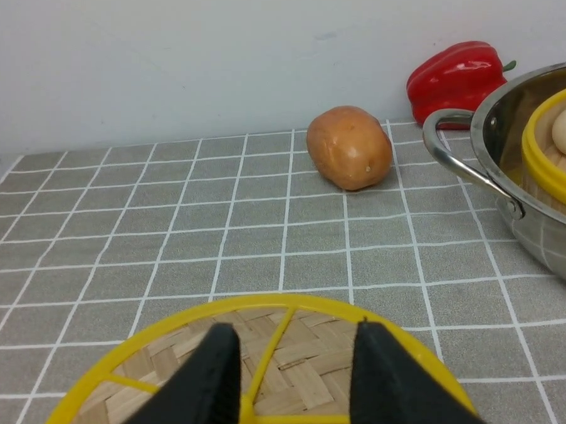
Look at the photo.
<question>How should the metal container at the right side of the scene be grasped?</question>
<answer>It should be grasped firmly by its looped metal handle and kept level so that its contents do not spill.</answer>
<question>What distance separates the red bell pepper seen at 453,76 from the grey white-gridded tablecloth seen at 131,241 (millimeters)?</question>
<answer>302 mm</answer>
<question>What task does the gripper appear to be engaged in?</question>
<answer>The gripper appears to be positioned over a yellow-rimmed woven item on a tiled surface, possibly to pick it up or to place something on it.</answer>
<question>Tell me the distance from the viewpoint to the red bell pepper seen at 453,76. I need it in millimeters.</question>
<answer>488 mm</answer>
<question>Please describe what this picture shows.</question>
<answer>The picture shows two dark gripper fingers above a yellow-rimmed woven item on a grey surface with a white grid, with a brown, rounded object resembling a potato, a red pepper and a metal container with a handle farther back against a pale wall.</answer>
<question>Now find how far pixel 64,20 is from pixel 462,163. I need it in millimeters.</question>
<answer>393 mm</answer>
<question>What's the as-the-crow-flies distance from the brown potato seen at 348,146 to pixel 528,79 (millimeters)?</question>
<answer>135 mm</answer>
